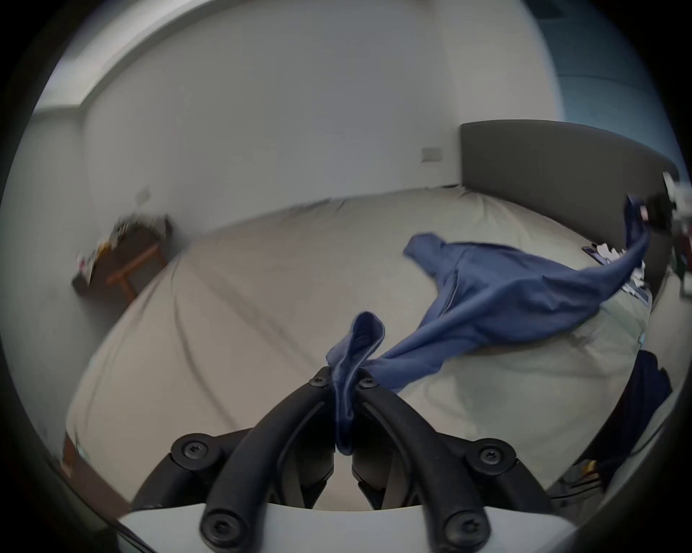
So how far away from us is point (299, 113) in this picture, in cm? Roughly 99.1 cm.
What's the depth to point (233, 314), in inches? Around 16.8 in.
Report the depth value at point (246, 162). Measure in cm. Its depth is about 109.2 cm.
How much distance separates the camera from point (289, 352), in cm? About 32.2 cm from the camera.
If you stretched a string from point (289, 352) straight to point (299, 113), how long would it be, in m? Just about 1.344 m.
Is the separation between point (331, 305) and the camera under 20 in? Yes.
